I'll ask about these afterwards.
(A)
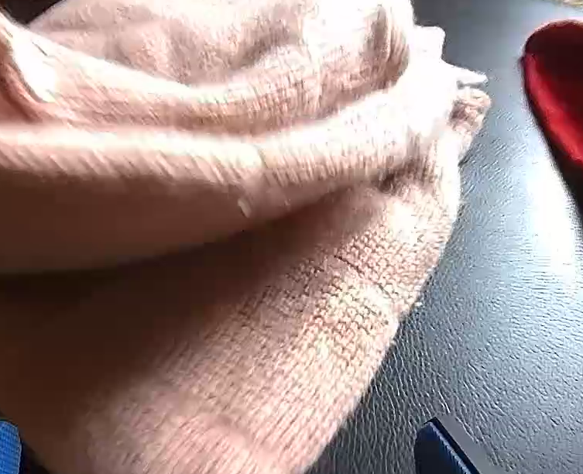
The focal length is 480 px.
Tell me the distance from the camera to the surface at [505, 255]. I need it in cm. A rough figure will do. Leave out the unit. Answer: 20
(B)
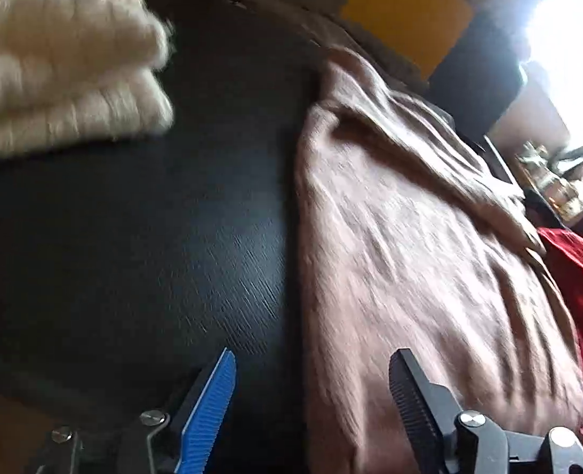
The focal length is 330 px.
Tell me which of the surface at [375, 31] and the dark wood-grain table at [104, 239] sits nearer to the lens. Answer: dark wood-grain table at [104, 239]
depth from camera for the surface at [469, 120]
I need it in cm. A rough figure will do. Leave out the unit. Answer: 107
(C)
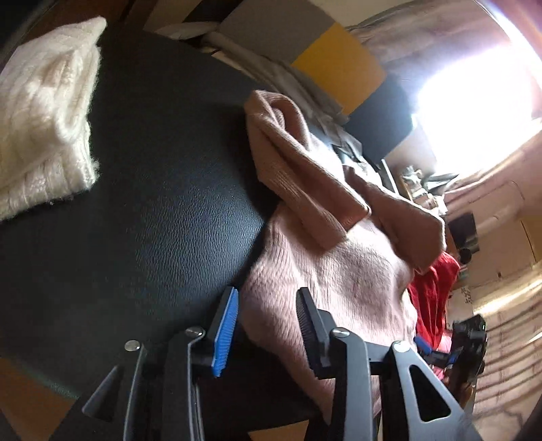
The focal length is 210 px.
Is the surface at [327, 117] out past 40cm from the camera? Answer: yep
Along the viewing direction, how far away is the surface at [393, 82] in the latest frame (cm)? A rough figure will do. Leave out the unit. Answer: 70
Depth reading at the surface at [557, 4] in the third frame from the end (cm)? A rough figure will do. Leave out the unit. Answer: 40
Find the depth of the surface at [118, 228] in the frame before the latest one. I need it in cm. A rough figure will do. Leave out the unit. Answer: 13
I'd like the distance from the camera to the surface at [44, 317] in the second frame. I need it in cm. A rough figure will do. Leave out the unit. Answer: 9
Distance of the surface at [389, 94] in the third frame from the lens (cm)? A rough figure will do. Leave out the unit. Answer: 75
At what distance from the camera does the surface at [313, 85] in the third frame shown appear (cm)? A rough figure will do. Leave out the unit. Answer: 67
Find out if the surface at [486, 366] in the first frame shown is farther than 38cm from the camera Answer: nope
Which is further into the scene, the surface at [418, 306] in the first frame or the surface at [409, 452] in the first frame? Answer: surface at [418, 306] in the first frame
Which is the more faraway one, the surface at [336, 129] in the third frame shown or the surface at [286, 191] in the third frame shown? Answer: surface at [336, 129] in the third frame shown
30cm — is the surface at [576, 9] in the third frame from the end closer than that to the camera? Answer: nope
